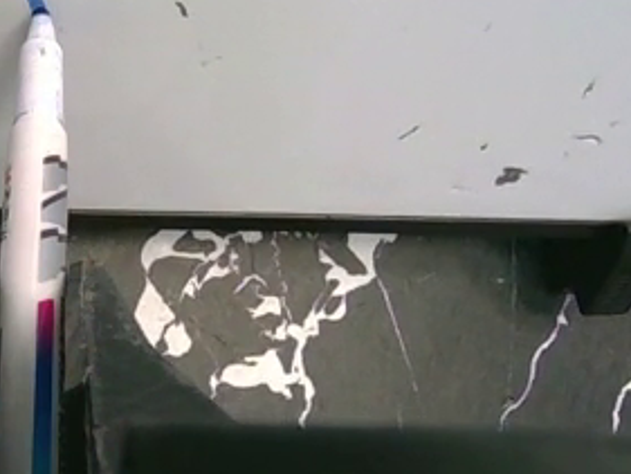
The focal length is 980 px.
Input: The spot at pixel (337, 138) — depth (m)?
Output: Its depth is about 0.22 meters.
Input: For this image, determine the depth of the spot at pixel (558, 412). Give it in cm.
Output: Somewhere near 29 centimeters.
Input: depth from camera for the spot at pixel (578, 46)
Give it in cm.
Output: It's roughly 21 centimeters from the lens.
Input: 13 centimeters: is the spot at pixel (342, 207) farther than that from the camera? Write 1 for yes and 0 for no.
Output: 1
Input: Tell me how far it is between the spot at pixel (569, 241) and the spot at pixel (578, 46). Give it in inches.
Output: Roughly 3 inches.
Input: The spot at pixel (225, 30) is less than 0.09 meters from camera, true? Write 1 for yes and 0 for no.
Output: 0
